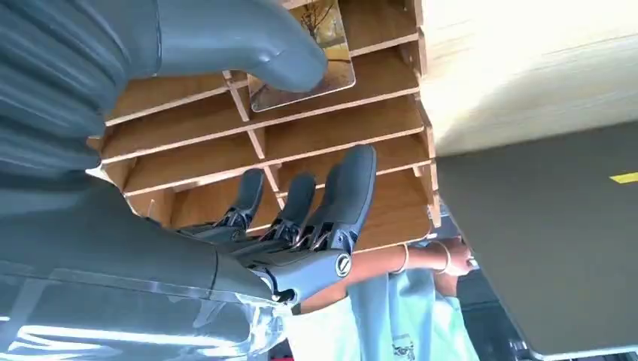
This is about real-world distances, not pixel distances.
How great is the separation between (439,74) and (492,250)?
0.156 meters

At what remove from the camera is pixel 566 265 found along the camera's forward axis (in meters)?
0.217

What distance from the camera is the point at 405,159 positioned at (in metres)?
0.212

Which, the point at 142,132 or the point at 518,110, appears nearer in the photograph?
the point at 142,132

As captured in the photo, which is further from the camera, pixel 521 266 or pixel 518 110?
pixel 518 110

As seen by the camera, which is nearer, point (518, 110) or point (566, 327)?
point (566, 327)

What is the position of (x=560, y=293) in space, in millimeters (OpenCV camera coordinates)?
(150, 69, 200)

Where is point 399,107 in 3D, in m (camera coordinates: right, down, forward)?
(0.050, -0.047, 0.203)

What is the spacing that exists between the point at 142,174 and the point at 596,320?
295 millimetres

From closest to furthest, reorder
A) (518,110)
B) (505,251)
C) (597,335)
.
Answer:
1. (597,335)
2. (505,251)
3. (518,110)

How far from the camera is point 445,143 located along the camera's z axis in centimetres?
36.7

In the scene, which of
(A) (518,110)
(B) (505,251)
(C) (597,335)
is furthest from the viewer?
(A) (518,110)

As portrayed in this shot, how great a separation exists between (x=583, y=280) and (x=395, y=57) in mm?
185

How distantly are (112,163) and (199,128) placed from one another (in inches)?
2.69

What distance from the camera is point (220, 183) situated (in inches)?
10.63

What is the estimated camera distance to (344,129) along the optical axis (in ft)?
0.671

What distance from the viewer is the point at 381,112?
0.205 metres

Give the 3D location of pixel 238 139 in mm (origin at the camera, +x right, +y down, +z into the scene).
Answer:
(-54, -29, 219)

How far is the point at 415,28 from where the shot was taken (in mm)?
166

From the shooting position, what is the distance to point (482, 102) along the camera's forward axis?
0.322m

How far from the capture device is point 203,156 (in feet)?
0.723

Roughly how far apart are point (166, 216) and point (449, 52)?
0.268 meters

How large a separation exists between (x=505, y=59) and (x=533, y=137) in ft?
0.436
